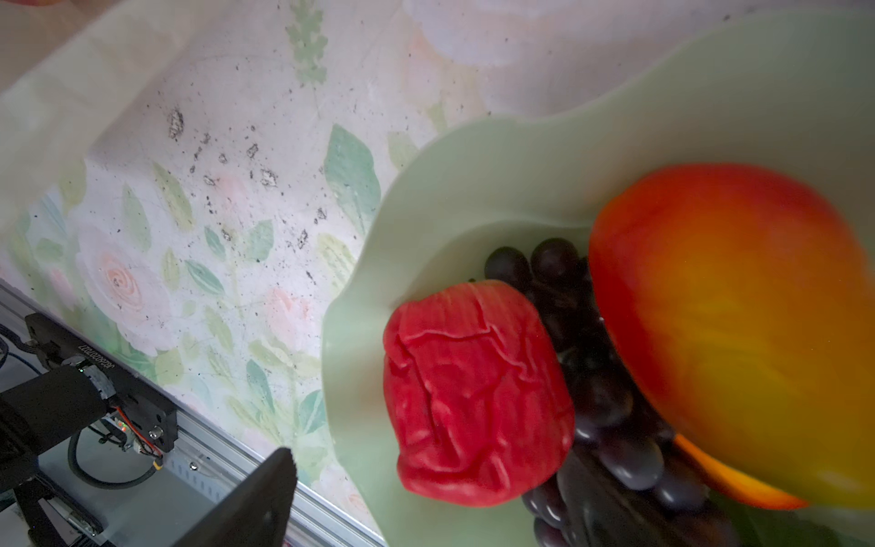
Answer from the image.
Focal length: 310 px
Query: so is the mango left of the tool tip or what
A: Yes
B: No
Result: B
Query: Is 10 cm more than the distance from the fingertips to the grapes?
A: Yes
B: No
Result: A
Query: Please tell me if, in the camera image, the end effector must shift up or down to be aimed at the mango.
A: up
B: down
Result: A
